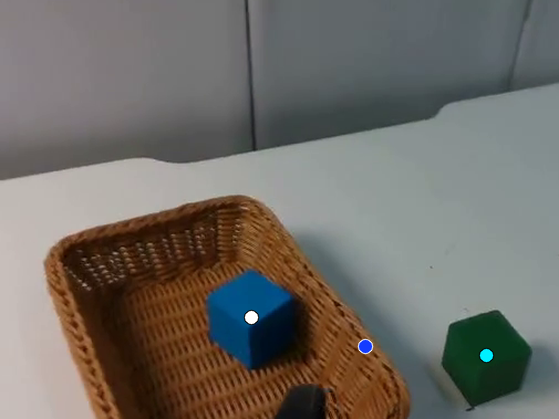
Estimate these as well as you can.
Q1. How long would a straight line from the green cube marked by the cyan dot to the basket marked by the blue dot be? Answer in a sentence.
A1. The 3D distance between the green cube marked by the cyan dot and the basket marked by the blue dot comes to 9.9cm.

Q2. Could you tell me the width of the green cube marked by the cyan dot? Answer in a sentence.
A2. Side to side, the width of the green cube marked by the cyan dot is about 7.4cm.

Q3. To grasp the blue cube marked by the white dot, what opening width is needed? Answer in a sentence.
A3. To fit around the blue cube marked by the white dot, the fingers should spread 8.0cm.

